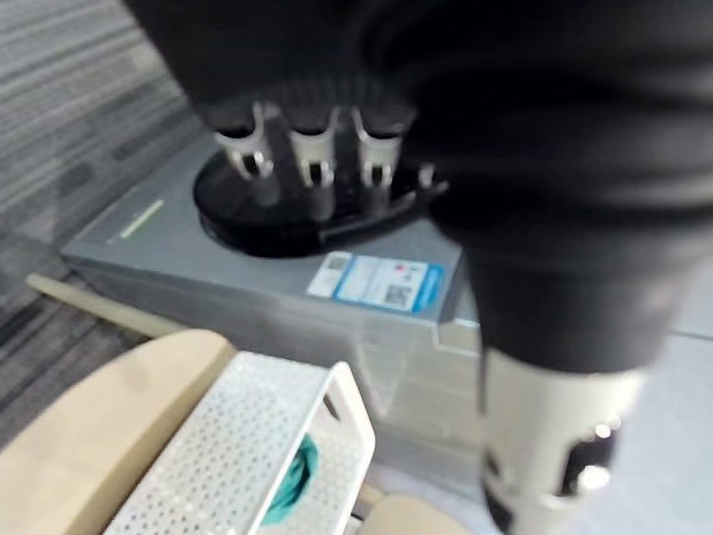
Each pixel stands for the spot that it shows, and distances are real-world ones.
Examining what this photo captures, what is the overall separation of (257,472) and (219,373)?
122mm

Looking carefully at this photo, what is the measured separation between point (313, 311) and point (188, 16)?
11.97 inches

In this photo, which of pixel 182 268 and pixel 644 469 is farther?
pixel 644 469

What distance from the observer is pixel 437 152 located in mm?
61

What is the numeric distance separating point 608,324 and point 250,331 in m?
0.421

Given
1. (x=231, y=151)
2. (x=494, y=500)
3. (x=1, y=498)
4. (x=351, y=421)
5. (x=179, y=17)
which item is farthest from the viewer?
(x=351, y=421)

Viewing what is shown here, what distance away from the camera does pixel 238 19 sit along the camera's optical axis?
0.066 m

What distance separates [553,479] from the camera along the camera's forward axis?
7.9 cm

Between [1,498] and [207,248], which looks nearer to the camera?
[1,498]

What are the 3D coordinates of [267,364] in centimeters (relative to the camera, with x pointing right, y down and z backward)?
(-10.2, 11.1, -39.5)

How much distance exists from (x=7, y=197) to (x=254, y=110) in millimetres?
630

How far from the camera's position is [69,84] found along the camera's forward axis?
575mm

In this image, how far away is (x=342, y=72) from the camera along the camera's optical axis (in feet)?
0.230

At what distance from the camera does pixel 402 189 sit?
42.7cm

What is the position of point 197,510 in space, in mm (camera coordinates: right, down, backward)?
(-136, 207, -293)

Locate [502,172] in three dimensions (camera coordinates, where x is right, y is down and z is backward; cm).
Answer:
(2.2, -1.5, -5.4)

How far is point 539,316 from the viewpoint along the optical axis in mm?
60

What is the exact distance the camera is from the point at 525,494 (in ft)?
0.293

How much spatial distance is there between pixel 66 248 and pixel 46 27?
13.17 inches

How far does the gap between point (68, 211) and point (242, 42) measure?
695 millimetres

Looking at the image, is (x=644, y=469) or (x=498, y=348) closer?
(x=498, y=348)

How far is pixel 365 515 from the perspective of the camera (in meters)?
0.511

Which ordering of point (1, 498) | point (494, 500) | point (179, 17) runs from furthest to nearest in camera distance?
point (1, 498) > point (494, 500) > point (179, 17)
